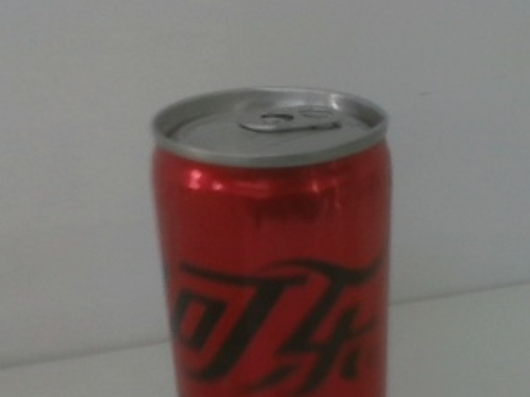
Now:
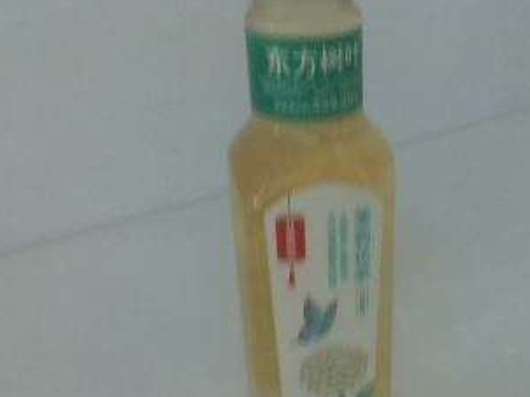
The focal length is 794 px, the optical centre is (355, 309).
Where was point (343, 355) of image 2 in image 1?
out of view
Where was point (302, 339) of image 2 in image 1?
out of view
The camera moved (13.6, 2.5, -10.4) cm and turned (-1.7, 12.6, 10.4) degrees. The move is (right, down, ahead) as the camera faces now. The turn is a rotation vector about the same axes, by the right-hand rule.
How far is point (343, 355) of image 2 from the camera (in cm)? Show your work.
In image 1: out of view, so can't triangulate
Depth by eye ≈ 31.5 cm
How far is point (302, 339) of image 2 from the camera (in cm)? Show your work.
In image 1: out of view, so can't triangulate
Depth by eye ≈ 30.7 cm
